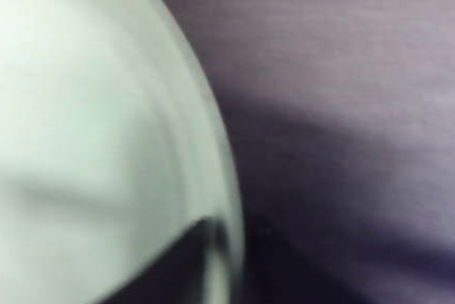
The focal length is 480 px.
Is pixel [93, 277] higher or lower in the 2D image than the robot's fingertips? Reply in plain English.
Pixel [93, 277] is lower in the 2D image.

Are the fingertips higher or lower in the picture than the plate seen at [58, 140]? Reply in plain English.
In the picture, the fingertips appear lower than the plate seen at [58, 140].

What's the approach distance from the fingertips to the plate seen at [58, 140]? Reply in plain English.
Measured along the approach axis, the fingertips are short of the plate by 2.2cm.

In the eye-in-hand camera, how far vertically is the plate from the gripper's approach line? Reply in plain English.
The end-effector-frame vertical offset from the gripper line to the plate comes out to 1.9cm up.

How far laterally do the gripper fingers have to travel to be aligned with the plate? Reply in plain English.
The lateral move that lines the hand up with the plate is 5.3cm left.

